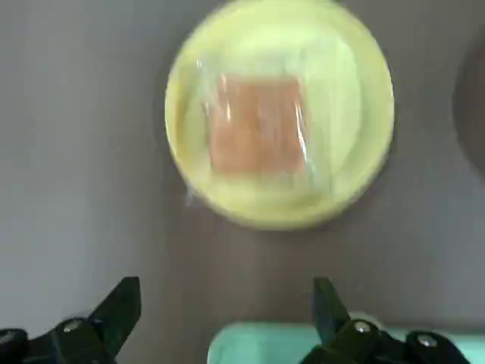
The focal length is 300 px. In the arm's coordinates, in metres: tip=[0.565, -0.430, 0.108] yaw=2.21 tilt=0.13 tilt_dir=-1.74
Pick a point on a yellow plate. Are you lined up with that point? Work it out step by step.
Yellow plate: at (364, 114)
Spot straight below the gripper: (247, 238)
Error right in the picture ≈ 0.098 m
Error up in the picture ≈ 0.107 m
Picture right, in the arm's axes = (cos(yaw), sin(yaw)) = (cos(2.21), sin(2.21)) = (-0.597, 0.803)
Picture up, in the arm's axes = (-sin(yaw), cos(yaw)) = (-0.803, -0.597)
Move = error right × picture right + error up × picture up = 0.098 × (-0.597, 0.803) + 0.107 × (-0.803, -0.597) = (-0.144, 0.015) m
New position = tip + move = (0.565, -0.430) + (-0.144, 0.015) = (0.421, -0.415) m
Length of the move = √((-0.144)² + 0.015²) = 0.145 m
Lined up (within 0.02 m)? 0.145 ≥ 0.02, so no
